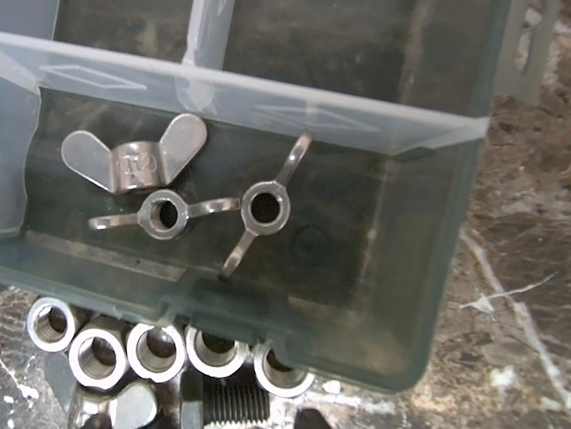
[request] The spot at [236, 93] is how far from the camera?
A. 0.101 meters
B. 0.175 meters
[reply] A
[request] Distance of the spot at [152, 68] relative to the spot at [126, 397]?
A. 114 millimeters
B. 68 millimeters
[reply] A
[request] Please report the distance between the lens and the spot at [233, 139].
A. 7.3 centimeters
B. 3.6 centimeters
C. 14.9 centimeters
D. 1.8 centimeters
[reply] C
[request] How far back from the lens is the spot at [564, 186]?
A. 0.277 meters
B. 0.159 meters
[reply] B
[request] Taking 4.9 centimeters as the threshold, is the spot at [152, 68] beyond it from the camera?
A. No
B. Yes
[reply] B
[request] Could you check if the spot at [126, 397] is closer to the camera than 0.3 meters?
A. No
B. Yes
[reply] B
